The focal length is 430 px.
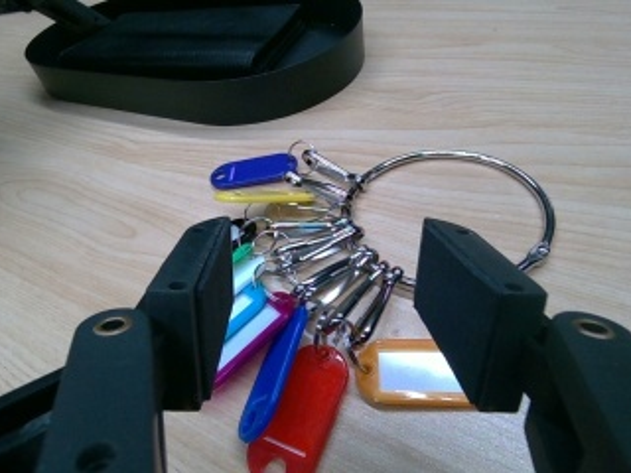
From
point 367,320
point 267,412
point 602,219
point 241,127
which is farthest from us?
point 241,127

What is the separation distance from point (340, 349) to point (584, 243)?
10.4 centimetres

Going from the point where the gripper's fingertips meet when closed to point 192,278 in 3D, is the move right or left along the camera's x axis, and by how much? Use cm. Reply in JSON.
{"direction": "left", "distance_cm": 2.4}

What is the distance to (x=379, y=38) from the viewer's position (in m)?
0.323

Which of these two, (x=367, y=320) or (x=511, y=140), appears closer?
(x=367, y=320)

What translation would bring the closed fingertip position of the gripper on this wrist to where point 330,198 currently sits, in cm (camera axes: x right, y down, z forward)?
(0.4, -2.4, 8.5)

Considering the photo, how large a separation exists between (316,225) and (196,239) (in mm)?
98

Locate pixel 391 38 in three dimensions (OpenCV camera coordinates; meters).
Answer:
(0.056, -0.147, 0.320)

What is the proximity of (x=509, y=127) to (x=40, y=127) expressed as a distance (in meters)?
0.313

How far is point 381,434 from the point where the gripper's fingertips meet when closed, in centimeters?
5.9

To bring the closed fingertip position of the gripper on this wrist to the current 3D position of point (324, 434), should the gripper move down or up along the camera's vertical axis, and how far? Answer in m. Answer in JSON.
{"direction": "down", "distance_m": 0.053}

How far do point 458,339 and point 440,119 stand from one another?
0.592 ft

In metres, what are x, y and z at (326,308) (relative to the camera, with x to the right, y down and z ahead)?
(0.004, 0.026, 0.157)

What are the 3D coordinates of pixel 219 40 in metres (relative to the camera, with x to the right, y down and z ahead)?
(-0.070, -0.144, 0.309)

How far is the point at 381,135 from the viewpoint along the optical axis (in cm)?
23.7

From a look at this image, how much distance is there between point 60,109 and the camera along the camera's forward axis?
1.044ft

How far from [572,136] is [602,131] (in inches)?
0.56

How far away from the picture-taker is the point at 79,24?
0.921ft

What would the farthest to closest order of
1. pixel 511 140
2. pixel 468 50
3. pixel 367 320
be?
1. pixel 468 50
2. pixel 511 140
3. pixel 367 320

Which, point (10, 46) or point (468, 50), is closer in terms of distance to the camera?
point (468, 50)

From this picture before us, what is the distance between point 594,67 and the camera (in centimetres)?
25.5

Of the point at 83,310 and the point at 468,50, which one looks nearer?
the point at 83,310

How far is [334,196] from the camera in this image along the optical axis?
0.649ft

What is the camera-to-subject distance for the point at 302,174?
222 mm

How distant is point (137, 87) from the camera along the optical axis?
275mm

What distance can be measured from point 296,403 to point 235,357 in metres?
0.025

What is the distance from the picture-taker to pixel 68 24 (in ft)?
0.918
